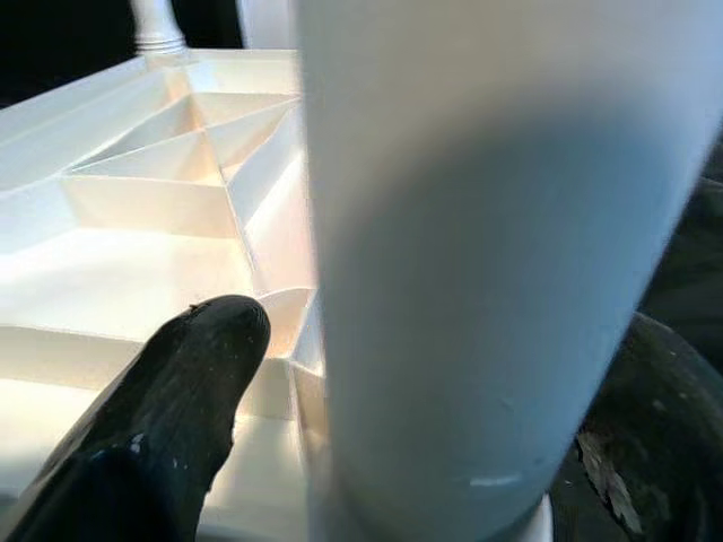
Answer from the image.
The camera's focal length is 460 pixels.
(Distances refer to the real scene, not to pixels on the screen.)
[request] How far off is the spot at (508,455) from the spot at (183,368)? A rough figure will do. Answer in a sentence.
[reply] The distance is about 5 cm.
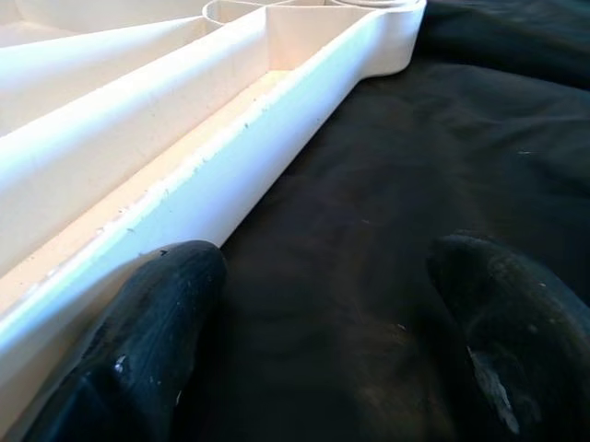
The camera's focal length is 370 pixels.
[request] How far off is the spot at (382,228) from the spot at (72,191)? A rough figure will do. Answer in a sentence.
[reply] The distance is about 11 cm.
